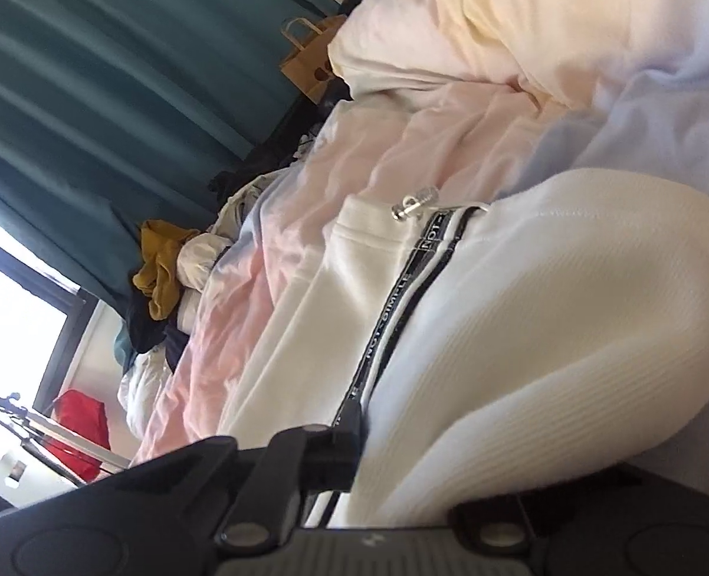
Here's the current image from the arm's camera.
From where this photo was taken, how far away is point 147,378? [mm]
Roughly 1095 millimeters from the viewpoint.
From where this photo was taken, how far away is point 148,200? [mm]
Roughly 1395 millimeters from the viewpoint.
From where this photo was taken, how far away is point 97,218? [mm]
Roughly 1293 millimeters from the viewpoint.
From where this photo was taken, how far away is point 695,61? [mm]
Roughly 145 millimeters from the viewpoint.
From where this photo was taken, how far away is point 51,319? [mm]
Roughly 1478 millimeters from the viewpoint.
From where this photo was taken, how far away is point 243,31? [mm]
Roughly 1466 millimeters from the viewpoint.
